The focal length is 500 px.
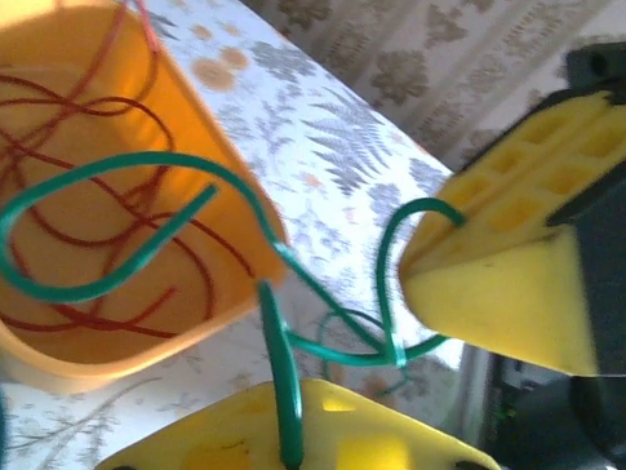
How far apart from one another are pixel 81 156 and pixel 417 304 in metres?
0.273

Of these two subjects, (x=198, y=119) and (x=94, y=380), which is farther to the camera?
(x=198, y=119)

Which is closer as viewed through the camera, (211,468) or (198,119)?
(211,468)

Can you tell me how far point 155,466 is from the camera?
6.4 cm

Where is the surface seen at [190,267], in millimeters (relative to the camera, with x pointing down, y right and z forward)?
(21, -78, 318)

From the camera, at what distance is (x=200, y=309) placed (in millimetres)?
306

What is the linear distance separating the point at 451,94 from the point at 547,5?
4.99 inches

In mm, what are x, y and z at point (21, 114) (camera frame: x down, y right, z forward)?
(-78, -188, 311)

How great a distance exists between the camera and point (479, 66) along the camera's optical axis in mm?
544

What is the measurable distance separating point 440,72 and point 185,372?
437 mm

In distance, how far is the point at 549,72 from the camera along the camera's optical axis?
1.720 ft

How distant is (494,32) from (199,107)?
0.356 m

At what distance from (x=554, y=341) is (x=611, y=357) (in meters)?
0.011

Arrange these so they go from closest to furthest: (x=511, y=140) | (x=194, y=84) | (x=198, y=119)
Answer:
1. (x=511, y=140)
2. (x=198, y=119)
3. (x=194, y=84)

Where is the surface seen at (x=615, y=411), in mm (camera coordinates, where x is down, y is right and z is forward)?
(102, 175, 301)

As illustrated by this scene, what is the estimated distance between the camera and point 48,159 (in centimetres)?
29.9

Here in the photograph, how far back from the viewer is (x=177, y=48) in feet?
1.425

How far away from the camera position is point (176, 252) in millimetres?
319

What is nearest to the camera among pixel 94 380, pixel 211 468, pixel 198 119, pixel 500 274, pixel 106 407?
pixel 211 468

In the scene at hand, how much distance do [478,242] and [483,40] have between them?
1.591 ft

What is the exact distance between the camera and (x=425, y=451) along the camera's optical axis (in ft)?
0.221

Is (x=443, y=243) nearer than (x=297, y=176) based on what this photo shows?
Yes

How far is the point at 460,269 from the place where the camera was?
109 mm
